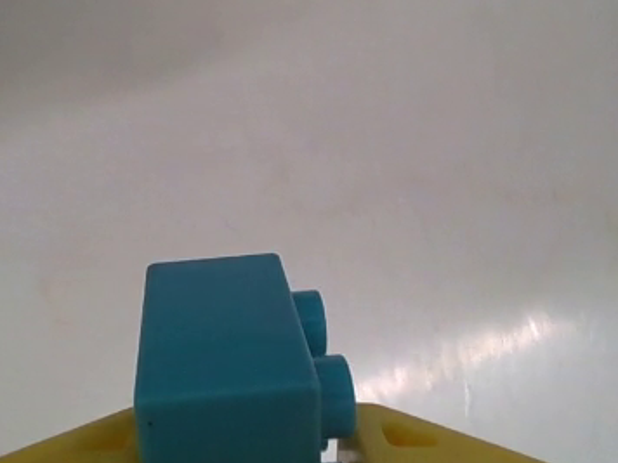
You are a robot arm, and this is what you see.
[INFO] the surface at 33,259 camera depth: 17.6 centimetres
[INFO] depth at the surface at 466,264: 20.6 centimetres
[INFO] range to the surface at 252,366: 7.5 centimetres
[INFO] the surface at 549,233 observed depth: 21.1 centimetres
